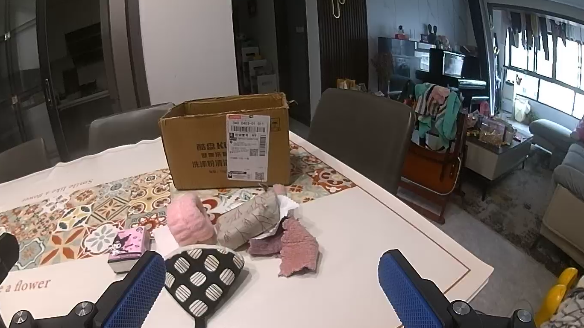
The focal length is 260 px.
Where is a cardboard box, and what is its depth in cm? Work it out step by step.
Pixel: (227, 144)
Opposite edges: (163, 145), (289, 138)
Span in pixels = sqrt((289 - 163)**2 + (145 - 138)**2) = 126 px
True span ~ 22.6 cm
Distance = focal length * true span / span in pixels = 260 * 22.6 / 126 = 46.6 cm
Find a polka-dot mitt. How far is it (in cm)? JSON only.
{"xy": [201, 276], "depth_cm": 26.7}
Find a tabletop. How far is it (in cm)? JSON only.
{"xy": [353, 245], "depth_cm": 33.9}
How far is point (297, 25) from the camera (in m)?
2.835
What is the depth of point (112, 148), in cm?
77.5
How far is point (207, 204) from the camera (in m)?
0.449
